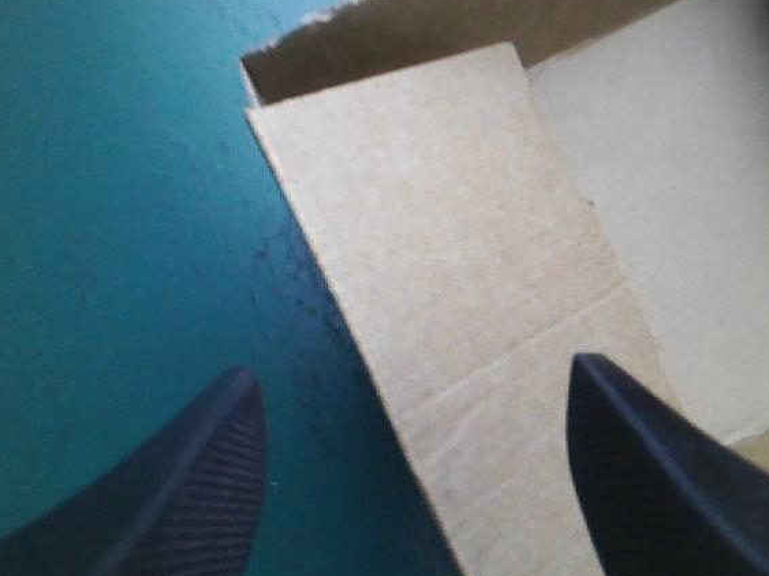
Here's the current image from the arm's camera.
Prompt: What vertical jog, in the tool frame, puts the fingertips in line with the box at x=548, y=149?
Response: It's 2.2 centimetres up in the gripper's frame.

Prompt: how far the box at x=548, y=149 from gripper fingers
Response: My estimate: 11.5 centimetres.

